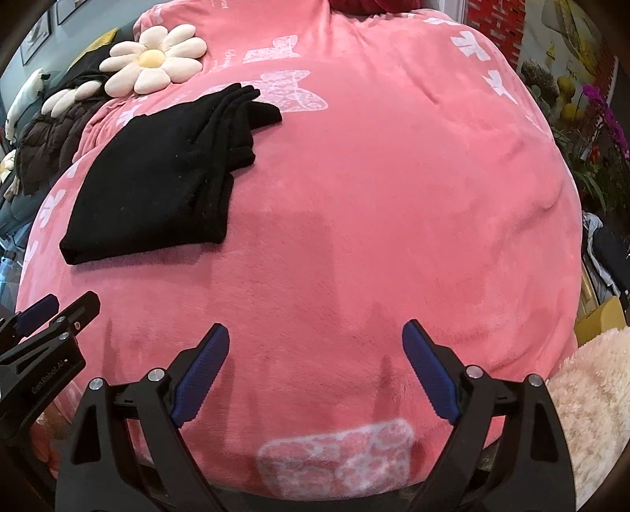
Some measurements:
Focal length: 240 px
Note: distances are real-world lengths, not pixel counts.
Prompt: Give an estimate of the distance between the spot at pixel x=496, y=223 and the spot at pixel x=223, y=265.
Response: 270 mm

Prompt: How far is the spot at pixel x=223, y=265 from where the picture was taken?
Response: 174 mm

Prompt: Please determine whether the spot at pixel x=443, y=99 is closer to the camera than the spot at pixel x=264, y=120. True or false?
Response: false

Prompt: Between the spot at pixel x=244, y=463 and the spot at pixel x=233, y=219, what's closest to the camera?
Response: the spot at pixel x=244, y=463

Prompt: What depth would a depth sensor at the camera report for the spot at pixel x=496, y=223?
Response: 210 mm

